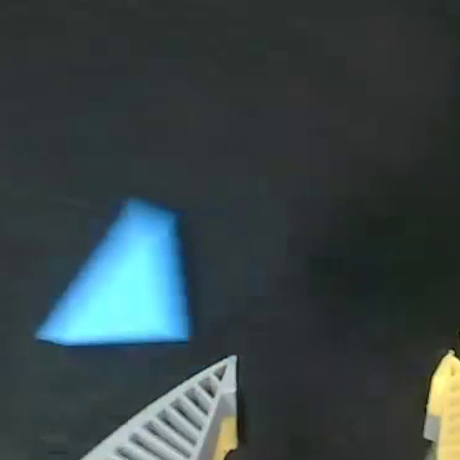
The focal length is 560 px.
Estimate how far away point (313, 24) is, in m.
0.139
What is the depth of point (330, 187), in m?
0.148
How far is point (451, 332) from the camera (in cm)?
15.8
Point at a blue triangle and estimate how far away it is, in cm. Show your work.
Location: (126, 287)
Edge pixels: (109, 226), (114, 343)
Size in pixels = sqrt((114 - 109)^2 + (343 - 226)^2) = 117 px
Actual size: about 3.2 cm
Depth = focal length * actual size / size in pixels = 560 * 3.2 / 117 = 15.3 cm
